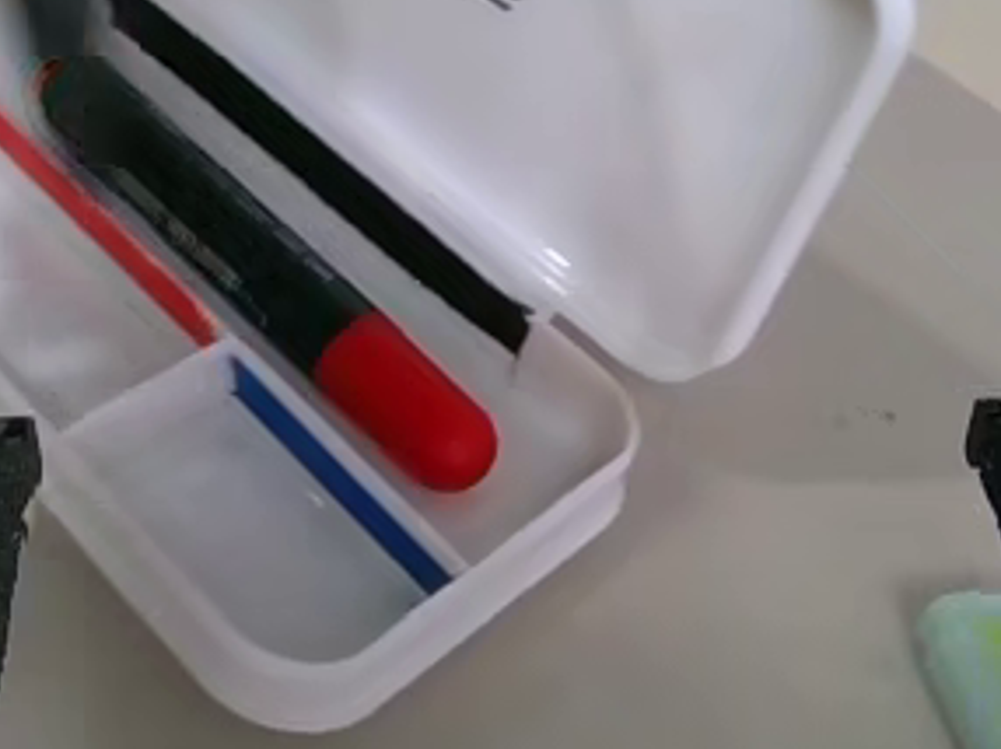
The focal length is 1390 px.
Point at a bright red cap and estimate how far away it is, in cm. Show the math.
Location: (393, 390)
Edge pixels: (337, 338), (480, 476)
Apparent size = √((480 - 337)² + (476 - 338)²) = 199 px
Physical size ≈ 3.7 cm
Depth = focal length × physical size / apparent size = 1390 × 3.7 / 199 = 25.8 cm
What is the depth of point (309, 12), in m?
0.295
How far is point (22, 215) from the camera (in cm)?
28.8
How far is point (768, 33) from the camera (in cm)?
22.4
